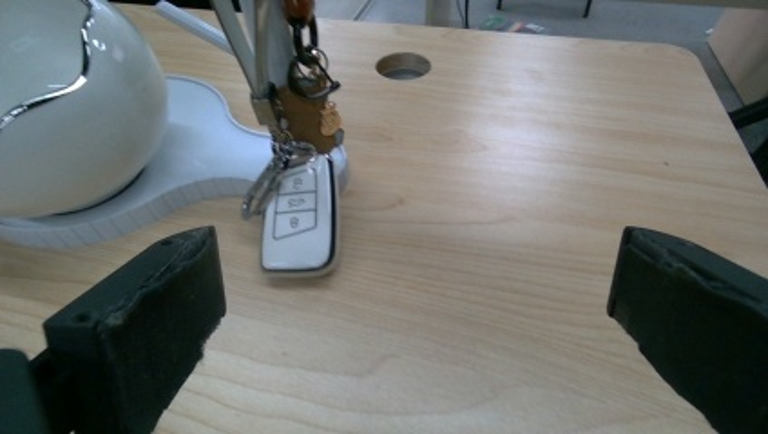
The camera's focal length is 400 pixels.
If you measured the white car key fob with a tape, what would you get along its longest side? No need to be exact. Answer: 2 in
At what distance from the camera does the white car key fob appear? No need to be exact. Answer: 8 in
